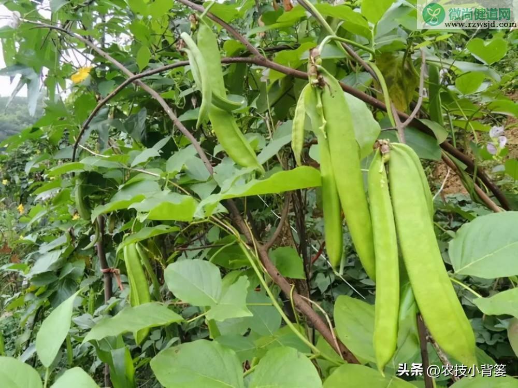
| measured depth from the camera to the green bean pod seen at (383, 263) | 547 millimetres. |
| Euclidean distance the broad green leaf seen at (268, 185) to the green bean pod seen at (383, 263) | 160 millimetres. |
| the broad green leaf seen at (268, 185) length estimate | 147 millimetres. |
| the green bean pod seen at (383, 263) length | 238 millimetres. |
